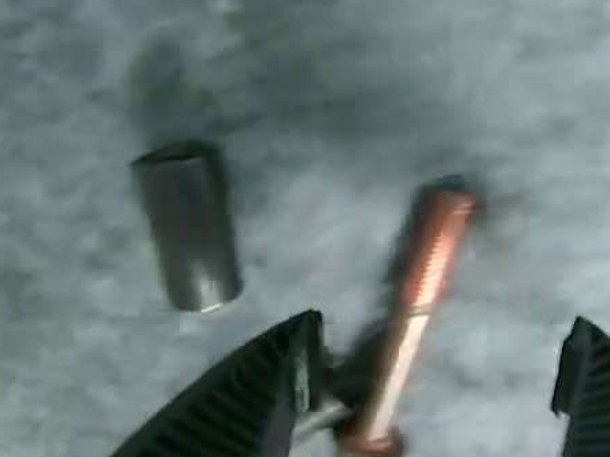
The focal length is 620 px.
- How far into the scene is the copper bolt at (411, 290), counting from the camera?
- The camera is separated from the copper bolt at (411, 290) by 137 millimetres.
- Camera-to-surface at (76, 95) range?
- From the viewpoint of this photo, the surface at (76, 95) is 139 millimetres away.
- Let me know how far beyond the surface at (270, 420) the surface at (551, 101) sits along the viewing direction.
- Behind the surface at (270, 420), at a greater camera distance, sits the surface at (551, 101), by 24 millimetres.
- Estimate how far from the lens the dark sleeve at (188, 227) is.
- Seen from the camera, the dark sleeve at (188, 227) lies at a depth of 133 millimetres.
- Estimate how far from the lens the surface at (237, 220) is.
- The photo places the surface at (237, 220) at a depth of 143 millimetres.
